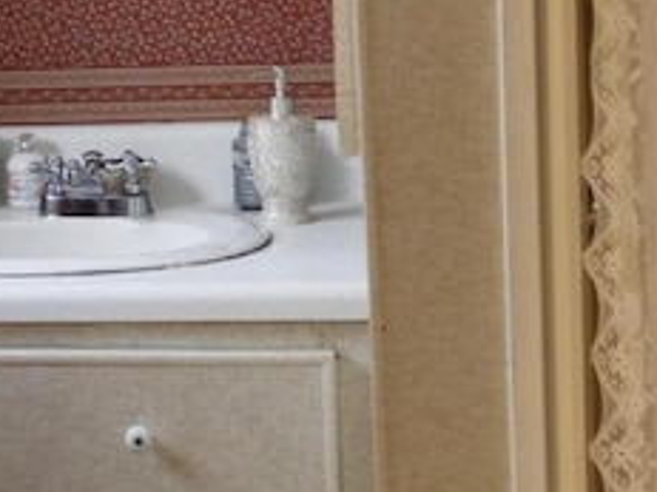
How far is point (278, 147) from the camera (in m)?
2.826
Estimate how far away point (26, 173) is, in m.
2.984
